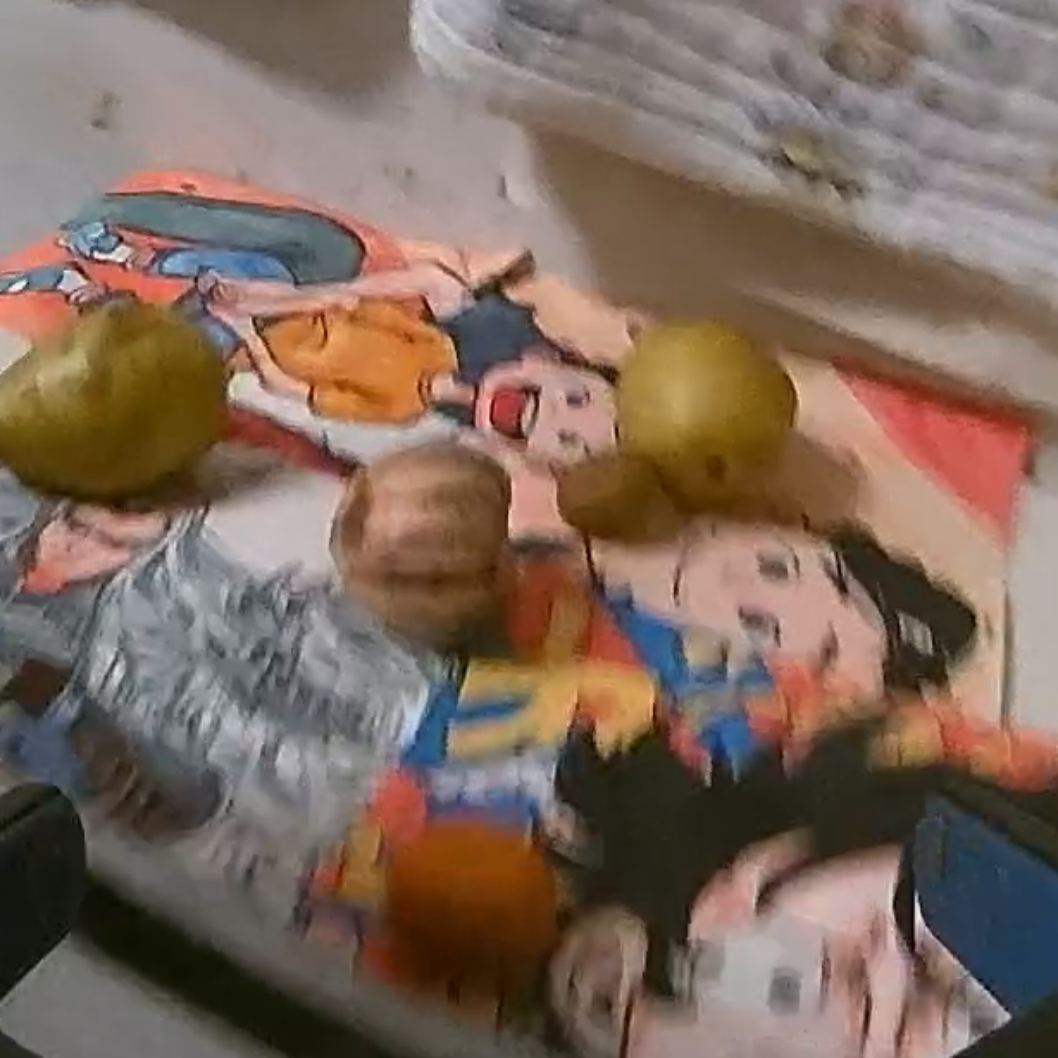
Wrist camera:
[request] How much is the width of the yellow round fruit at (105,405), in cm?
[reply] 6.5
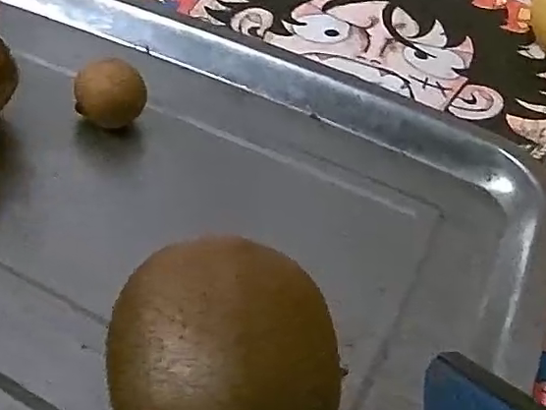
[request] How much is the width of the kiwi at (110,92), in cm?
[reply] 2.8
